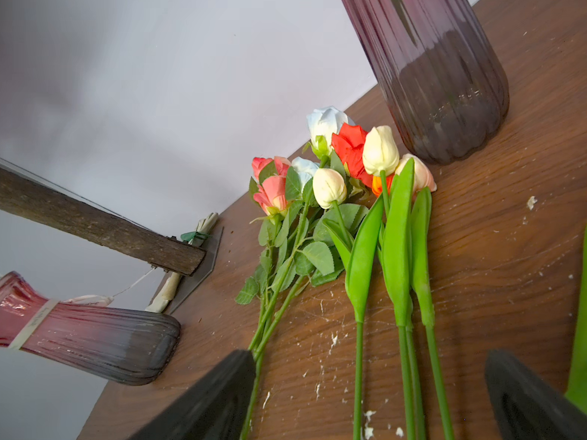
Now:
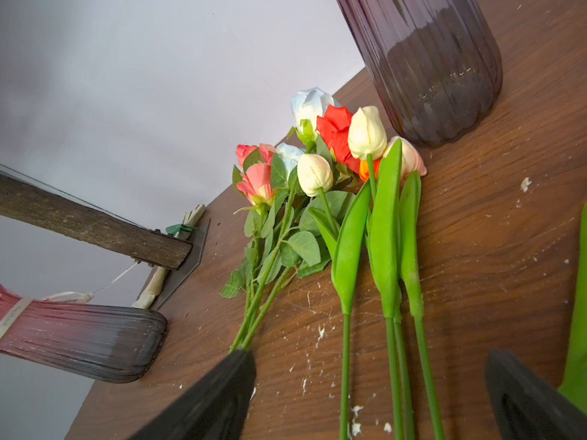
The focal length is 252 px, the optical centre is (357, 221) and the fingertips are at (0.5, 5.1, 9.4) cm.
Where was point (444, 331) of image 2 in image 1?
[453, 341]
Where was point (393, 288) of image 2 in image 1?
[405, 298]
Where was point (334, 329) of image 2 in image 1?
[346, 336]
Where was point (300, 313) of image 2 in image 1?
[314, 320]
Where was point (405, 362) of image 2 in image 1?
[416, 369]
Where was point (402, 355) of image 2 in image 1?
[414, 362]
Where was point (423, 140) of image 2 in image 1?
[433, 157]
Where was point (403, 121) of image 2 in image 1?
[414, 139]
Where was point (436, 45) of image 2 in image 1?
[444, 67]
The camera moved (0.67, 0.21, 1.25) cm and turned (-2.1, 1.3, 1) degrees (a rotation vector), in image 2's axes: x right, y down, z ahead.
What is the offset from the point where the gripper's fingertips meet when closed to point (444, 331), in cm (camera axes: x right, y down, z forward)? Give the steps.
In image 1: (453, 341)
Lens distortion: small
Corrected for the turn = (453, 341) rotated by (2.1, -1.3, -1) degrees = (447, 327)
Shift in y = 327 - 331 = -4 px, too small to triangulate
Estimated depth ≈ 15.7 cm
Right of the camera ≈ 5.4 cm
Down from the camera ≈ 6.4 cm
Offset = (right, down, depth) - fingertips = (5.4, 6.4, 15.7) - (0.5, 5.1, 9.4) = (4.9, 1.3, 6.3) cm
Between the fingers? no
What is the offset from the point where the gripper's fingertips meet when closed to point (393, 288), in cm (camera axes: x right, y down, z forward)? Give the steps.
In image 1: (405, 298)
Lens distortion: small
Corrected for the turn = (405, 298) rotated by (2.1, -1.3, -1) degrees = (400, 287)
Shift in x = 400 - 393 = 7 px, too small to triangulate
Estimated depth ≈ 16.8 cm
Right of the camera ≈ 2.4 cm
Down from the camera ≈ 4.1 cm
Offset = (right, down, depth) - fingertips = (2.4, 4.1, 16.8) - (0.5, 5.1, 9.4) = (1.9, -1.0, 7.4) cm
Between the fingers? no
